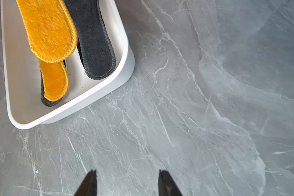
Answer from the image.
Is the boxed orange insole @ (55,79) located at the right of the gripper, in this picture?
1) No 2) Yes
1
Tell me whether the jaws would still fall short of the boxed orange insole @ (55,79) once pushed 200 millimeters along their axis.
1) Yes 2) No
1
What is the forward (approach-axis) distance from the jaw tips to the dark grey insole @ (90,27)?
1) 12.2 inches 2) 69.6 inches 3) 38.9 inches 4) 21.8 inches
1
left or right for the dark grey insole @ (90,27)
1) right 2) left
2
